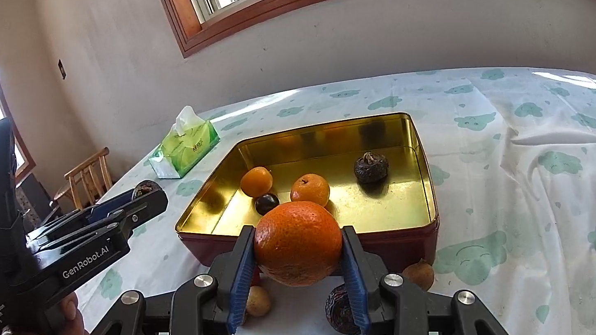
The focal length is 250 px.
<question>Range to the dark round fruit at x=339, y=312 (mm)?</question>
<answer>In camera coordinates, the dark round fruit at x=339, y=312 has a depth of 142 millimetres.</answer>
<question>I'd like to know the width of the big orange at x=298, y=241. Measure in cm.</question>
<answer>The real-world width of the big orange at x=298, y=241 is close to 3.8 centimetres.</answer>
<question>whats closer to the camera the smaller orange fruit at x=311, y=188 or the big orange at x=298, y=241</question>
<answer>Between the smaller orange fruit at x=311, y=188 and the big orange at x=298, y=241, the one closer to the camera is the big orange.</answer>
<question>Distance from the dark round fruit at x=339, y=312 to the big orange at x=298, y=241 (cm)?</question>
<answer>A straight line from the big orange at x=298, y=241 to the dark round fruit at x=339, y=312 would be 8.1 centimetres long.</answer>
